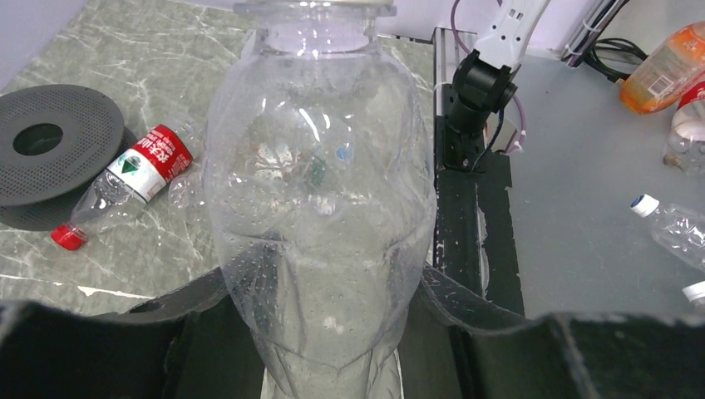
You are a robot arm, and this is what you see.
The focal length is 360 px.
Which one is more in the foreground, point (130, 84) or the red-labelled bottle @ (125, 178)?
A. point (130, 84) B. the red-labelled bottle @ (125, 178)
B. the red-labelled bottle @ (125, 178)
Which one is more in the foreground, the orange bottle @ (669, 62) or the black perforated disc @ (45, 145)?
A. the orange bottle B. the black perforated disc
B. the black perforated disc
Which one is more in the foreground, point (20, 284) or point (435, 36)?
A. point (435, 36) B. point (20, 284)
B. point (20, 284)
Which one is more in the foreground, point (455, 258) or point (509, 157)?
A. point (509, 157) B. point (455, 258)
B. point (455, 258)
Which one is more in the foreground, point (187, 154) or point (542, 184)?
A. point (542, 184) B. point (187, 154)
B. point (187, 154)
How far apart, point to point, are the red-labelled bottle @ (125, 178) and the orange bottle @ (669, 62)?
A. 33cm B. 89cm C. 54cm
B. 89cm
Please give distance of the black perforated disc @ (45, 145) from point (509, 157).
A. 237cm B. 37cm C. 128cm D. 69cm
D. 69cm
